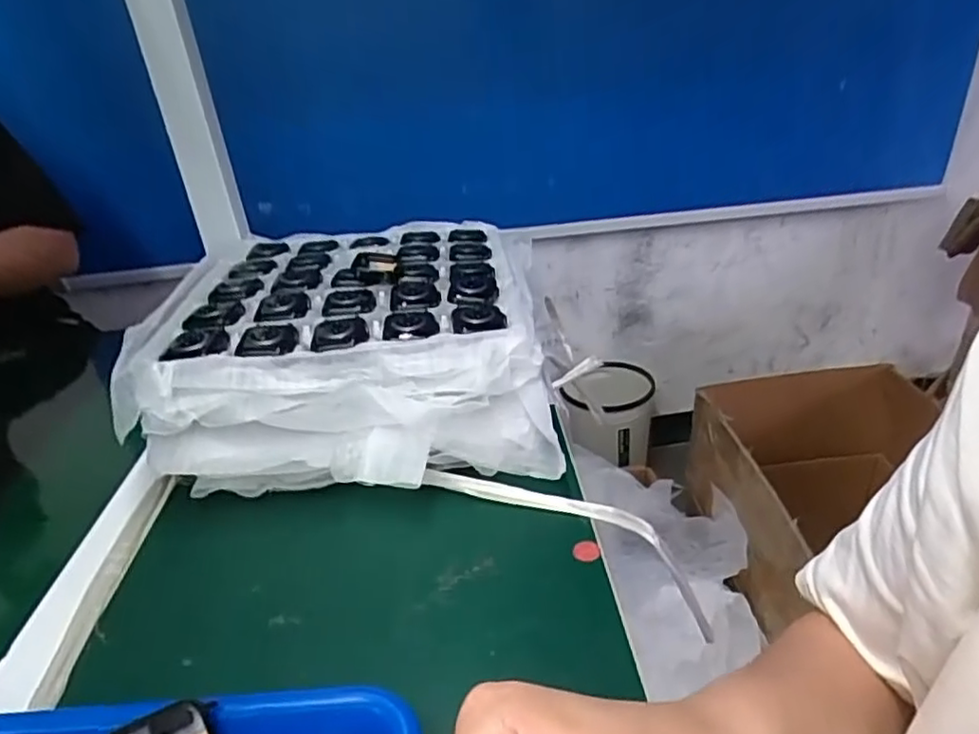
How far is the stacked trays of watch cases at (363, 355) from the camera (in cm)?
53.2
